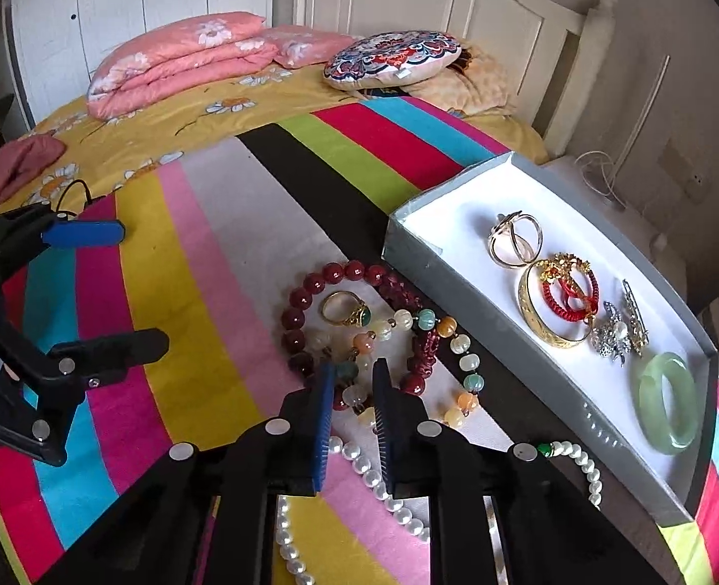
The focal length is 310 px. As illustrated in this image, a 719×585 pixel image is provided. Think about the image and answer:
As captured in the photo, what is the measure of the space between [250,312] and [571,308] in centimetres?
19.9

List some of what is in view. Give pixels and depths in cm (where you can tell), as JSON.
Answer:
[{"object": "pearl necklace", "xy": [375, 479]}, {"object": "green bangle", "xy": [667, 404]}, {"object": "striped blanket", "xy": [188, 273], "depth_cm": 16.7}, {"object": "dark red bead bracelet", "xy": [299, 313]}, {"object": "green stone", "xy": [364, 317], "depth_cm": 15.7}]

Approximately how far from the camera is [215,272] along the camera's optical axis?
0.169m

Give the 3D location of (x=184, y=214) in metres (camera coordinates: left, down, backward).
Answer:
(0.127, -0.057, -0.195)

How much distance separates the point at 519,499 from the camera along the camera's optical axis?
0.051 metres

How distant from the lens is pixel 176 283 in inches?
6.37

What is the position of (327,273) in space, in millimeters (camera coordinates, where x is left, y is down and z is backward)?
(17, -10, -167)

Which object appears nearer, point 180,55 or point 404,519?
point 404,519

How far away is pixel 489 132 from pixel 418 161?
565 millimetres

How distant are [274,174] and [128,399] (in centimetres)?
19.1

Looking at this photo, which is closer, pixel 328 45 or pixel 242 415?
pixel 242 415

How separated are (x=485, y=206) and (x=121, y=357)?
25.1 centimetres

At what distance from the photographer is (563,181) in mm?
580

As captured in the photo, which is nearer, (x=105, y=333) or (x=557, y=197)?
(x=105, y=333)

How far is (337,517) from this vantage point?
105mm

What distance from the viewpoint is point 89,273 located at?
0.520ft

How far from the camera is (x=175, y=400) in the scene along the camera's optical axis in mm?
124

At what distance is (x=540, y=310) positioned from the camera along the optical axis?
0.569 feet
